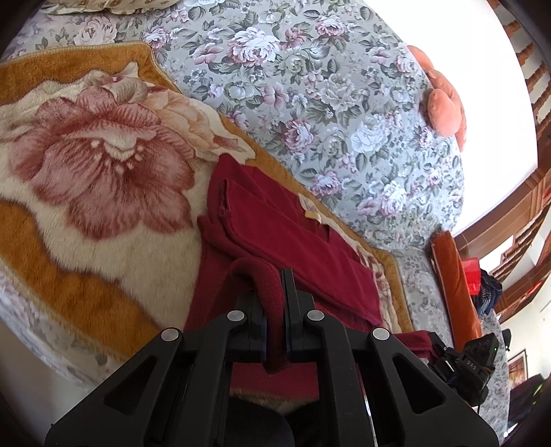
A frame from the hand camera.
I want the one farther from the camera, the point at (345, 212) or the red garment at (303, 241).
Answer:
the point at (345, 212)
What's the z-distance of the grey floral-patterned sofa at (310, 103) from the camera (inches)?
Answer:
18 inches
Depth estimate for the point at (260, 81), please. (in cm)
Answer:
41 centimeters
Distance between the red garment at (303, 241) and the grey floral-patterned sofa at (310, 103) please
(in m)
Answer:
0.35 meters
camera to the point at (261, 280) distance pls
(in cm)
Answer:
10 centimeters
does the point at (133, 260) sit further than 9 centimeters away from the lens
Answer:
yep
